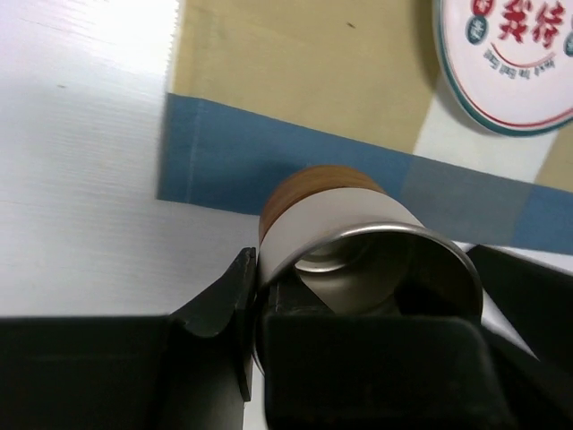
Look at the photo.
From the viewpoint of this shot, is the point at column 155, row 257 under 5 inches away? no
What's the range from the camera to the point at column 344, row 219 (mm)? 109 millimeters
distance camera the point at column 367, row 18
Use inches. 8.8 inches
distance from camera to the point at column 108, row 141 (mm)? 211 millimeters
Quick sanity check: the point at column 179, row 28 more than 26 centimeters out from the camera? no
